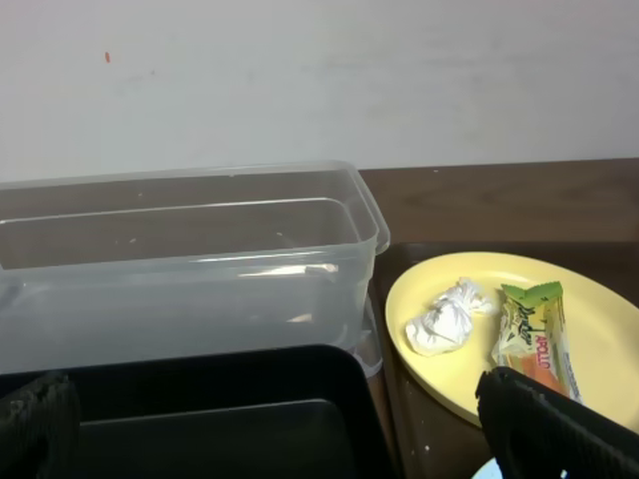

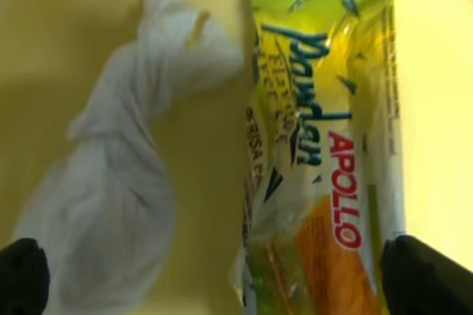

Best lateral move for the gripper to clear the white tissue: right.
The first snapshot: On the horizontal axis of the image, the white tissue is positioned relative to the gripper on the right.
